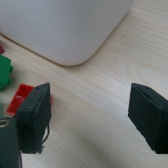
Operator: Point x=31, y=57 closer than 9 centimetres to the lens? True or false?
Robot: false
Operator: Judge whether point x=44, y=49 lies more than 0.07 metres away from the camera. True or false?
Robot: true
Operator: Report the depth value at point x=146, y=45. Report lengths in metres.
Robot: approx. 0.204 metres
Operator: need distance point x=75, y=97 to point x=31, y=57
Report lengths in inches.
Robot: approx. 3.2 inches
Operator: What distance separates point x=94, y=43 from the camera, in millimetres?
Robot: approx. 164 millimetres
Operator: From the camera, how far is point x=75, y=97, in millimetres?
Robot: approx. 166 millimetres
